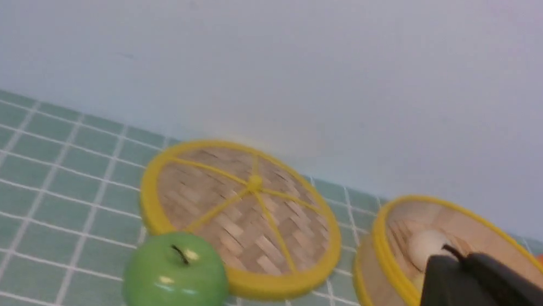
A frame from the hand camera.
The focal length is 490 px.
**Question:** how far away is the point at (x=148, y=12) from the point at (x=389, y=118)
(Unit: centimeters)
**Answer:** 30.4 cm

**Question:** Which one's further back, the point at (x=389, y=118) or the point at (x=158, y=259)?
**Answer:** The point at (x=389, y=118)

**Question:** Taking depth into account, what's the distance between the point at (x=518, y=269) and the point at (x=434, y=85)? (Unit: centimeters)
**Answer:** 23.5 cm

**Question:** Say whether the point at (x=434, y=85) is located less than 30 cm from the camera that shot this. Yes or no?
**Answer:** No

**Question:** Which is closer to the camera if you compare the point at (x=148, y=12) and the point at (x=155, y=128)?
**Answer:** The point at (x=148, y=12)

